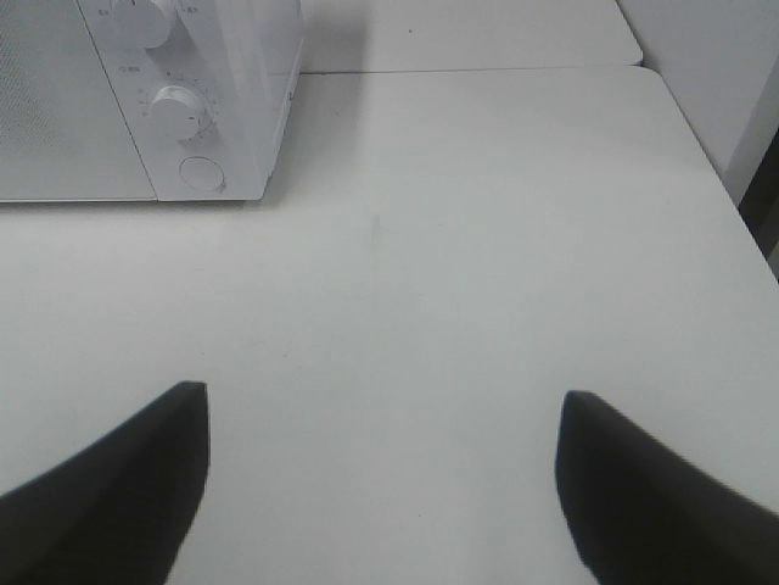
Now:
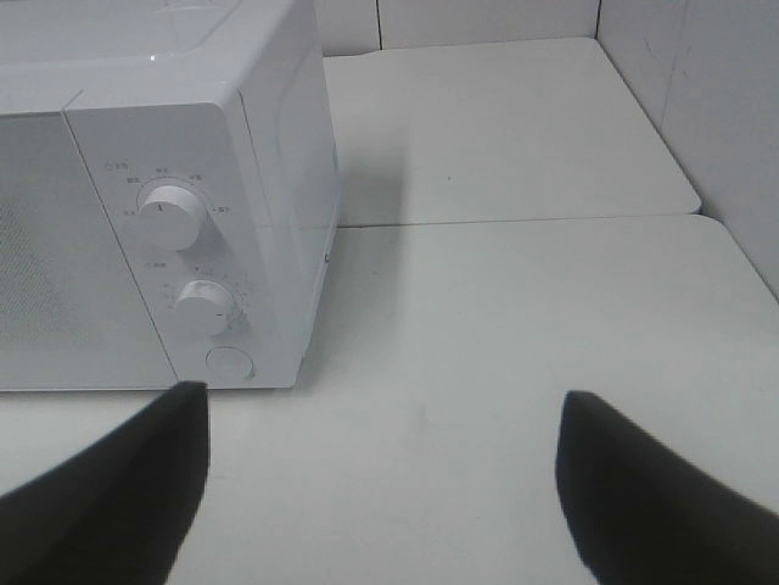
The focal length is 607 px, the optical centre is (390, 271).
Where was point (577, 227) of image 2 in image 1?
[527, 75]
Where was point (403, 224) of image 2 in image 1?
[364, 72]
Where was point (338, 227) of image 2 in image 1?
[302, 72]
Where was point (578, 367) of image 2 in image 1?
[516, 188]
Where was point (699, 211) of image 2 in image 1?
[640, 63]
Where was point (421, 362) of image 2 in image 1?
[377, 185]
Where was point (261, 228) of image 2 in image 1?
[227, 34]
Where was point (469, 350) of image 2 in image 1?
[420, 175]
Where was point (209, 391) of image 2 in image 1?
[184, 207]
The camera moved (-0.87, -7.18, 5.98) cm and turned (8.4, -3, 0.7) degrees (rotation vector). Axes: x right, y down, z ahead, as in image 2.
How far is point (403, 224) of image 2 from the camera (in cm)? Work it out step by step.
Match in image 1: (364, 72)
Lens distortion: small
With the camera's turn undone = (364, 72) rotated by (-8.4, 3, -0.7) degrees = (394, 167)
Shift in y = 167 − 224 = -57 px
Pixels from centre = 167 − 271 = -104 px
Depth = (focal length × move down − pixels from centre × move ahead) / shift = (607 × (-7.18) − (-104) × 5.98) / (-57) = (-4358.26 − (-621.92)) / (-57) = -3736.34 / (-57) = 65.5 cm
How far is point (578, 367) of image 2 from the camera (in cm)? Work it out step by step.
Match in image 1: (516, 188)
Lens distortion: small
With the camera's turn undone = (516, 188) rotated by (-8.4, 3, -0.7) degrees = (548, 275)
Shift in y = 275 − 367 = -92 px
Pixels from centre = 275 − 271 = 4 px
Depth = (focal length × move down − pixels from centre × move ahead) / shift = (607 × (-7.18) − 4 × 5.98) / (-92) = (-4358.26 − 23.92) / (-92) = -4382.18 / (-92) = 47.6 cm
